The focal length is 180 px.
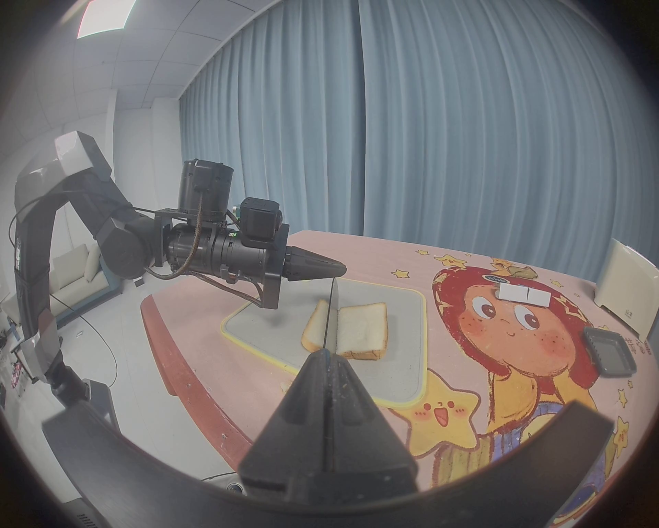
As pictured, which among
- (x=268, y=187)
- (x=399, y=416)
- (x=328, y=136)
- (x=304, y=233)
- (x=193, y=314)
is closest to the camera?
(x=399, y=416)

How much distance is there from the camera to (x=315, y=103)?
34.79 inches

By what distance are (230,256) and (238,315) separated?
10.9 cm

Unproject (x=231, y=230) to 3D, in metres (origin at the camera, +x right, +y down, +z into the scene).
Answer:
(-0.106, -0.037, 0.176)

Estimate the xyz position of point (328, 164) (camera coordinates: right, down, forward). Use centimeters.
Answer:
(-0.8, -60.4, 99.7)

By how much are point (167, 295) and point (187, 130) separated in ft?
9.51

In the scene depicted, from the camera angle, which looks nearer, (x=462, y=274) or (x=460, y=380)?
(x=460, y=380)

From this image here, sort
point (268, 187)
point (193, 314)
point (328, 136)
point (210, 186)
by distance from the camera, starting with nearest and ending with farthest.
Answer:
point (210, 186), point (193, 314), point (328, 136), point (268, 187)

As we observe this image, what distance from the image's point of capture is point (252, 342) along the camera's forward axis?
0.19 m

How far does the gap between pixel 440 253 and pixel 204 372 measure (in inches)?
21.00

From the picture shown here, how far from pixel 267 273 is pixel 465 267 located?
42.1 cm

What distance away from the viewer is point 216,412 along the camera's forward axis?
4.30 inches

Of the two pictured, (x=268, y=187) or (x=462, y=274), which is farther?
(x=268, y=187)

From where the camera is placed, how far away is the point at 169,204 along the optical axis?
6.918ft

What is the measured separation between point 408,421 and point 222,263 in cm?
22.1

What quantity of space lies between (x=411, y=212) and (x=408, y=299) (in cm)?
77.1

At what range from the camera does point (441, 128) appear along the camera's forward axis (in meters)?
0.63

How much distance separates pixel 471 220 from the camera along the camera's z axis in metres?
0.72

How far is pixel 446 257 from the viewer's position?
41.0 cm

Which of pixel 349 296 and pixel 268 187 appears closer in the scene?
pixel 349 296

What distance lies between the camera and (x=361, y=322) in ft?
0.67

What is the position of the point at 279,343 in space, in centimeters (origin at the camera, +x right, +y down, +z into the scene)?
(-5.7, 9.0, 18.8)

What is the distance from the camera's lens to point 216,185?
0.480ft
